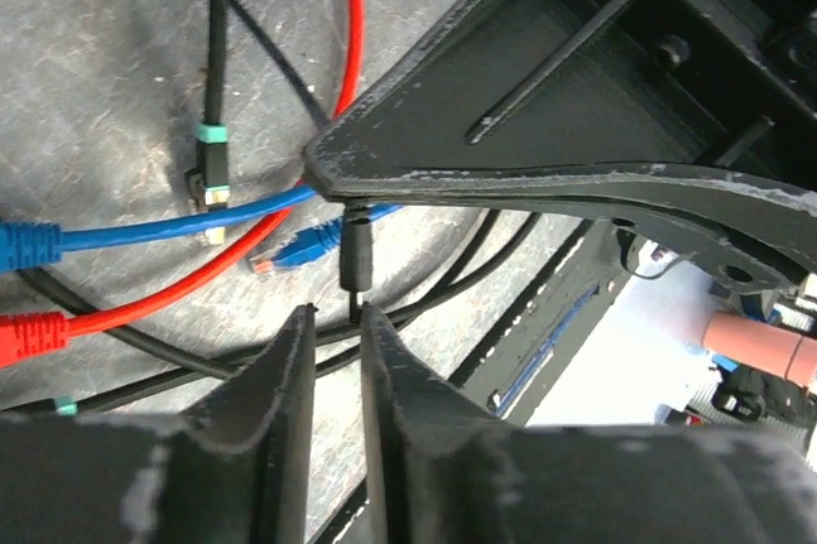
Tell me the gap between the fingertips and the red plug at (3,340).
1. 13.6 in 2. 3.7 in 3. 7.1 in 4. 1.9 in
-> 2
